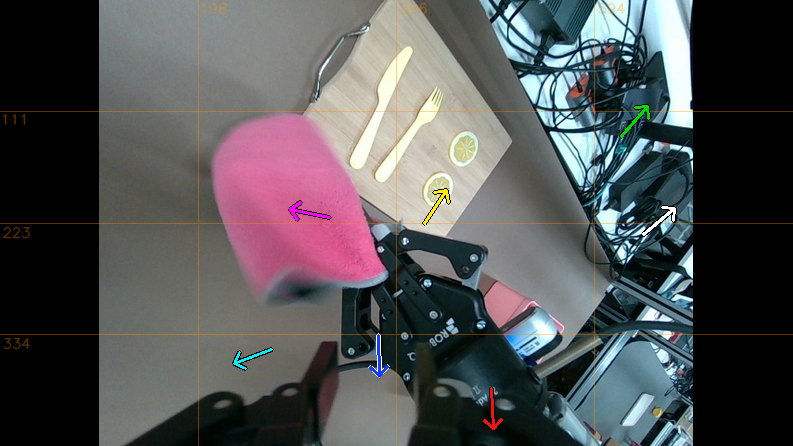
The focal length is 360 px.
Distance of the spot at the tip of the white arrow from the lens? 42.7 inches.
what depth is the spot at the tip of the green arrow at 32.5 inches.
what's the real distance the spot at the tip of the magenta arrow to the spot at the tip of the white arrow 49.0 inches.
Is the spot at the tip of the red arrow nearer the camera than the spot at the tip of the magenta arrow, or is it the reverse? The spot at the tip of the red arrow.
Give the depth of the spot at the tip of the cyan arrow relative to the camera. 21.6 inches.
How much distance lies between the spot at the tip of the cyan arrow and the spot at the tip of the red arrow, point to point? 21.4 inches.
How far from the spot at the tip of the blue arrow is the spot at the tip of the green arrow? 33.7 inches.
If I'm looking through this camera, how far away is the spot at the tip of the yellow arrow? 24.9 inches.
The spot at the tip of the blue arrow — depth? 29.9 inches.
